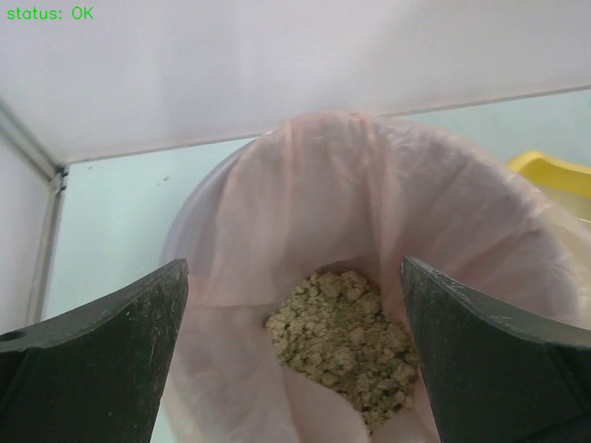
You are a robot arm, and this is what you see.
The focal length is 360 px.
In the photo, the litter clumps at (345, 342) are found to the right of the gripper.
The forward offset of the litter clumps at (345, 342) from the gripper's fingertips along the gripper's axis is 5.5 cm.
